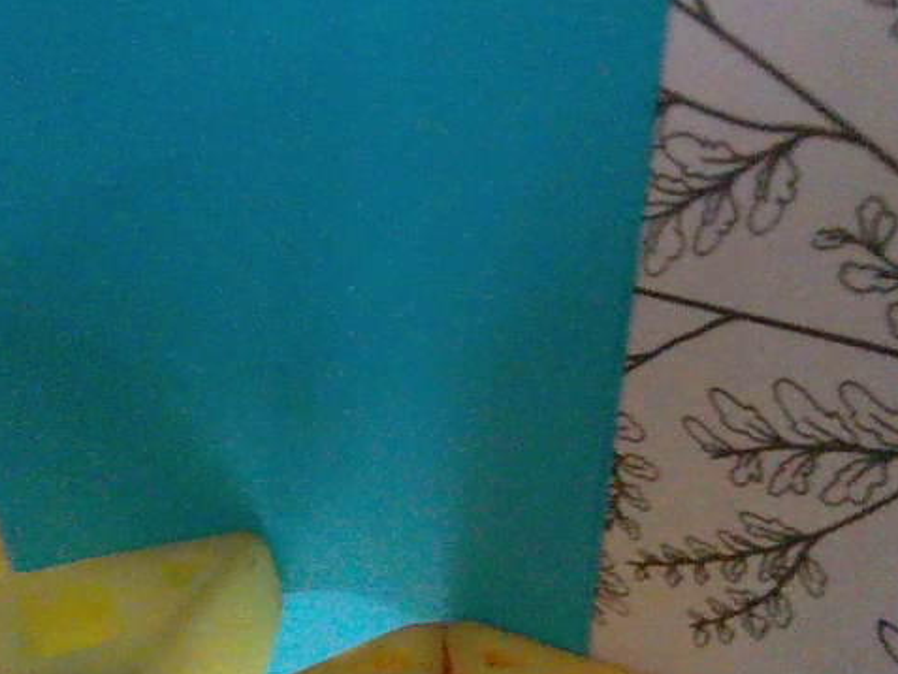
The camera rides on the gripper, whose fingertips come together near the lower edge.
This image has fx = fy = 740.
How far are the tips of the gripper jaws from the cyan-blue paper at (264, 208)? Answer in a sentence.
I estimate 5.9 cm.
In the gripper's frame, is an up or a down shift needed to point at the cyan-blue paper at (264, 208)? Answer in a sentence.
Go up.
